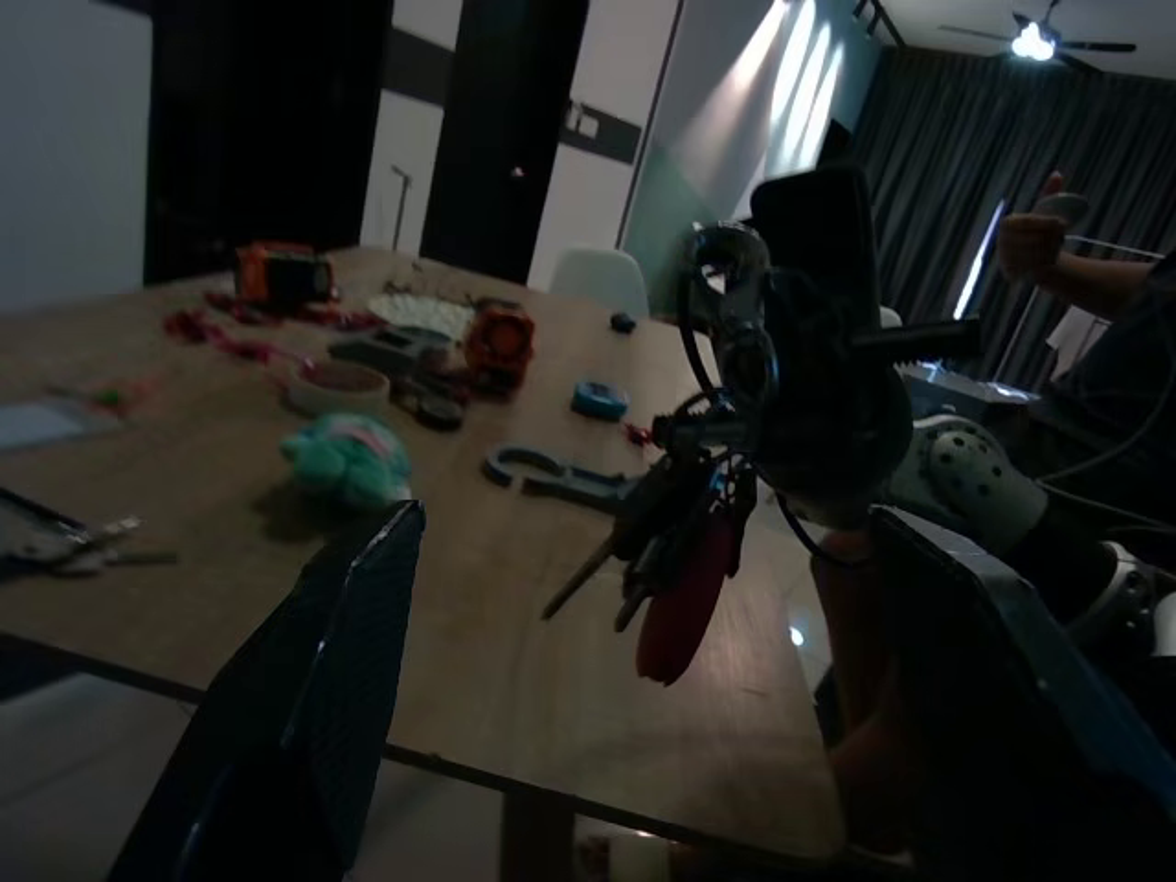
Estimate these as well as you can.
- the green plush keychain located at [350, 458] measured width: 7.6 centimetres.
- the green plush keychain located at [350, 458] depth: 44.3 centimetres.
